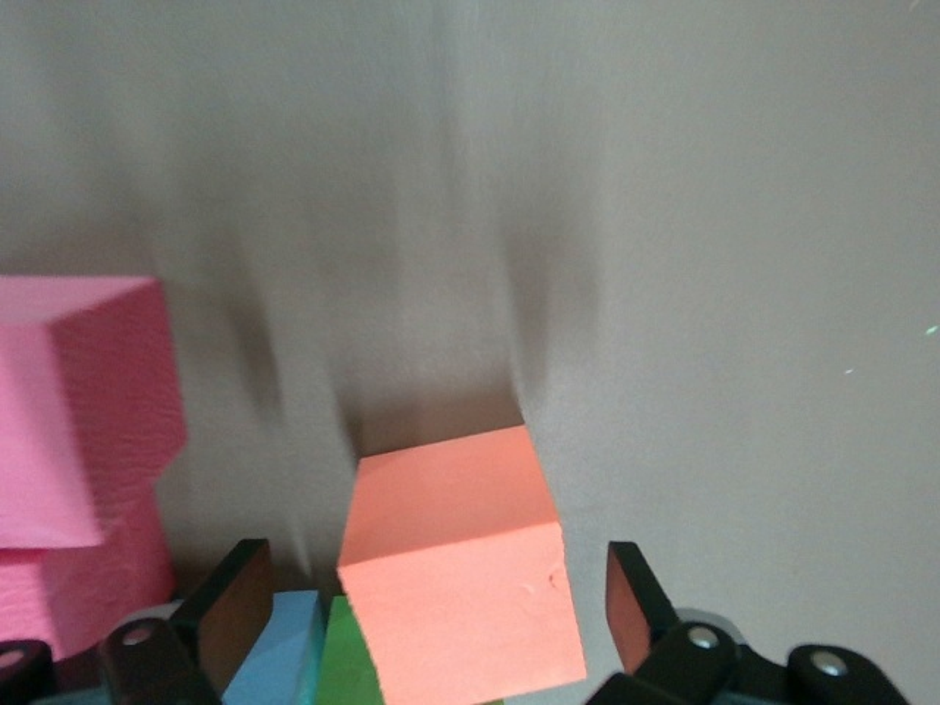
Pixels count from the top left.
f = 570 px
What side-to-side motion aligns the claw with the red block at x=63, y=595 (centimeters)?
left 10.1
